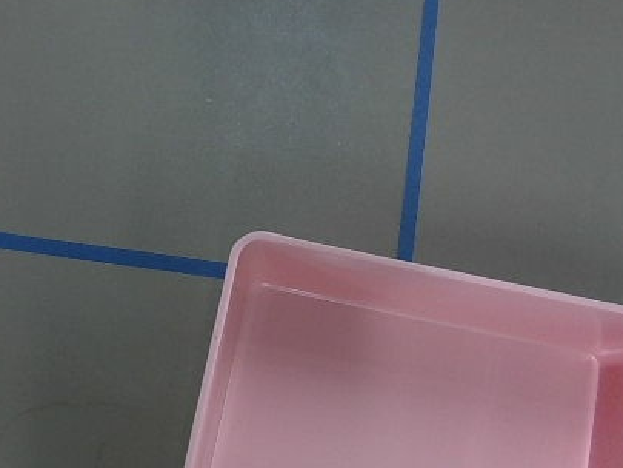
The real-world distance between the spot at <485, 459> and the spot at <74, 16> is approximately 15.0 inches.
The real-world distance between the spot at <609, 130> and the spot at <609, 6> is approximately 3.4 inches.
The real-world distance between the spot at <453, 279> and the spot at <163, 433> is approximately 7.7 inches.
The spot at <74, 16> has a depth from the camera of 18.2 inches.
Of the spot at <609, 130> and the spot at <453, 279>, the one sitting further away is the spot at <609, 130>.
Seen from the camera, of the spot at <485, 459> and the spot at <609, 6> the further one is the spot at <609, 6>.
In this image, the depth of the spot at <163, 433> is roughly 16.3 inches.
